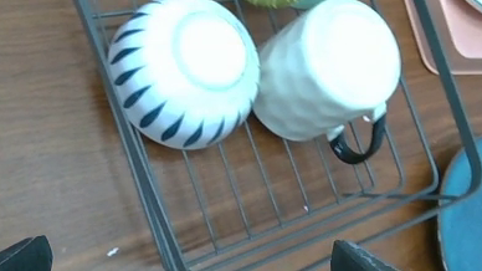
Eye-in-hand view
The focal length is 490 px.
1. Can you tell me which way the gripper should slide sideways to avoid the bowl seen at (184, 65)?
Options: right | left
right
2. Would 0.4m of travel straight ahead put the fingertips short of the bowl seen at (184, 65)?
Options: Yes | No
No
